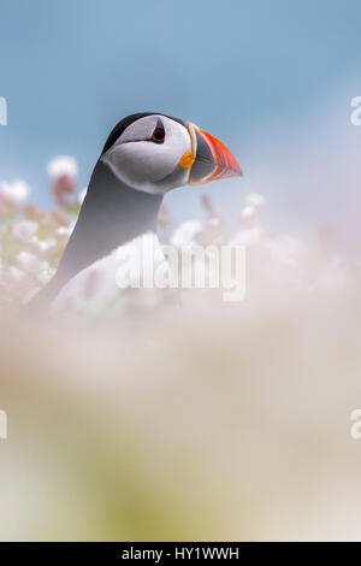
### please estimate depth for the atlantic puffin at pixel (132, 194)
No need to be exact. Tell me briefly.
44 centimetres or so.

